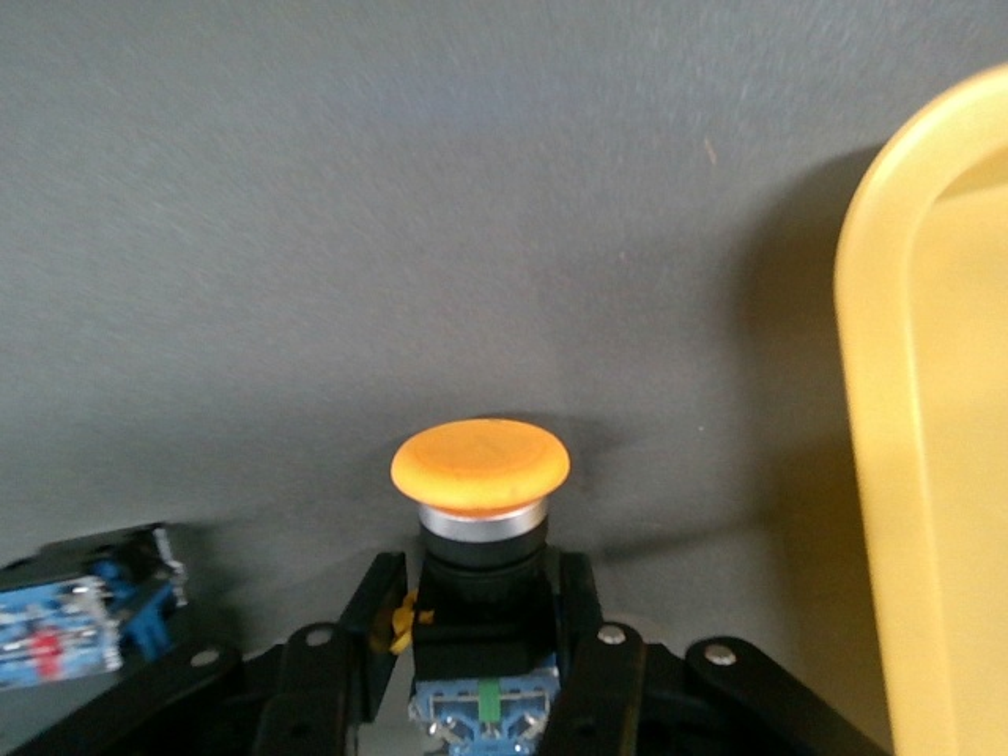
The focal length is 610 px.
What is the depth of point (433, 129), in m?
0.144
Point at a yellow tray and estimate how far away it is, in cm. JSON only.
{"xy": [901, 219], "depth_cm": 11.7}
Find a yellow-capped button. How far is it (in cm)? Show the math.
Position in the image: (470, 468)
Edge pixels: (391, 468), (569, 468)
Span in the image = 569 - 391 = 178 px
Physical span: about 4.0 cm
Depth = focal length * physical span / span in the image = 610 * 4.0 / 178 = 13.7 cm
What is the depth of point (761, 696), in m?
0.096
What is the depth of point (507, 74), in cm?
14.1
